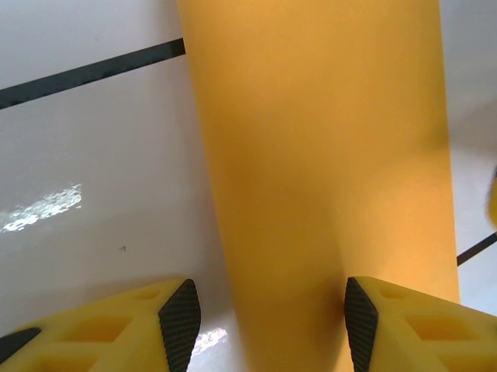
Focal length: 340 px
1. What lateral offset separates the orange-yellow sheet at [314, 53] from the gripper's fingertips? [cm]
Seen from the wrist camera, the orange-yellow sheet at [314, 53] is offset from the fingertips by 1.2 centimetres to the right.
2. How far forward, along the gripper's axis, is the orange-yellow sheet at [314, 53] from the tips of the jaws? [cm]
Ignoring sideways offset, the orange-yellow sheet at [314, 53] is ahead of the fingertips along the approach axis by 2.8 centimetres.
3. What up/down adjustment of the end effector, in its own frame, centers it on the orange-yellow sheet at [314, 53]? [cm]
In the gripper's frame, the vertical correction needed to align with the orange-yellow sheet at [314, 53] is 5.9 centimetres up.
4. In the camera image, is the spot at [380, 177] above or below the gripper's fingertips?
The spot at [380, 177] appears above the gripper's fingertips in the camera image.
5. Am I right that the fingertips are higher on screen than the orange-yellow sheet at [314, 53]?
No.
